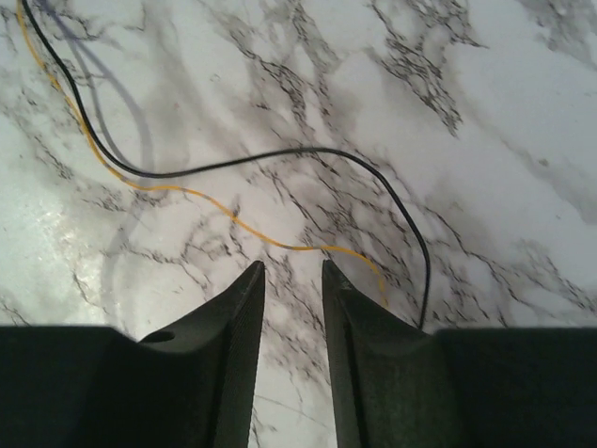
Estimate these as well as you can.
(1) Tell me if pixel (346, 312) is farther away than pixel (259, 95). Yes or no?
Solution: no
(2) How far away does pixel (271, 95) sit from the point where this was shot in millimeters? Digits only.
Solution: 214
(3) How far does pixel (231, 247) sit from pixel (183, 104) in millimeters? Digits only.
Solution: 87
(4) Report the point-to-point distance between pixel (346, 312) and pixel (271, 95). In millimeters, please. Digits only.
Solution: 157
